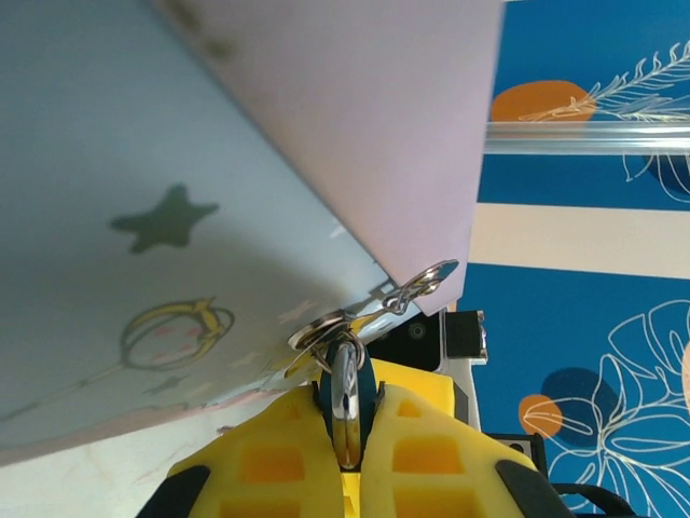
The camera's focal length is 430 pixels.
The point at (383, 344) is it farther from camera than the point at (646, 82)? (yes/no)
no
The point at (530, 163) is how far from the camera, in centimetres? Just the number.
74.8
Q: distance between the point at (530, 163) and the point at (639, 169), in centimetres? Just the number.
17.0
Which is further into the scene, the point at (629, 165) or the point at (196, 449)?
point at (629, 165)
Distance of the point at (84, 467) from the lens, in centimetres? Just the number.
16.2
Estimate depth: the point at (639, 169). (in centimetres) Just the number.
69.9
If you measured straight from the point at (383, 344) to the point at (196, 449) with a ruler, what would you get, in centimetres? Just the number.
12.1
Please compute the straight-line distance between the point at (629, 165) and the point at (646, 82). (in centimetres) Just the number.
14.5
